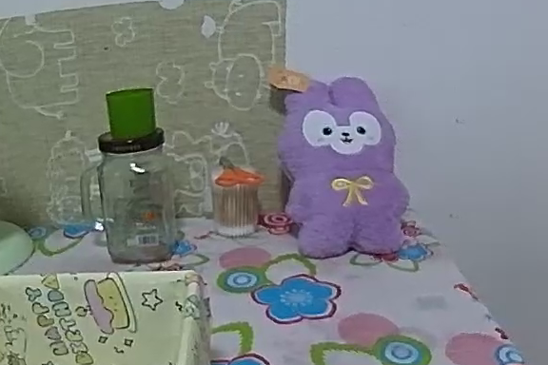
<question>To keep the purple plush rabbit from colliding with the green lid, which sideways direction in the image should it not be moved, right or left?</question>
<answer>Left</answer>
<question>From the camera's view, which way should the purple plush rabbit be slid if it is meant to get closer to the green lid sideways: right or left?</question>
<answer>Left</answer>
